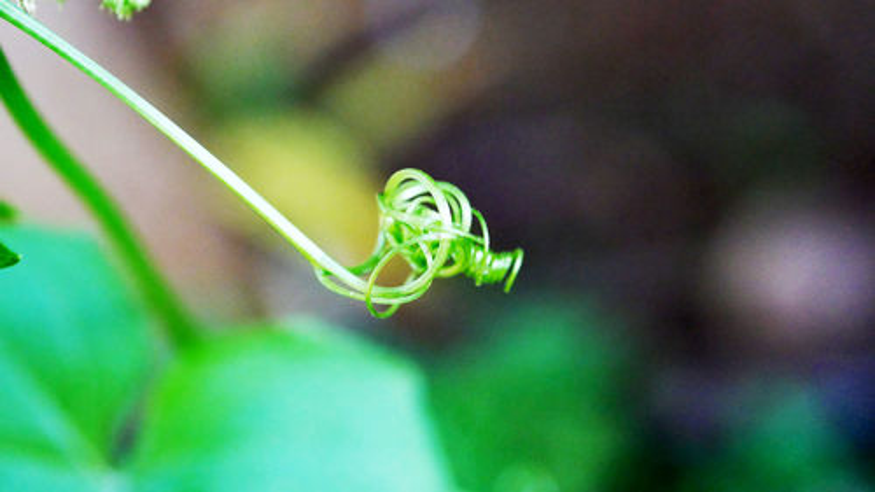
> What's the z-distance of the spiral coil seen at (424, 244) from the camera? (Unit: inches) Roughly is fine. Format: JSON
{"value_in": 6}
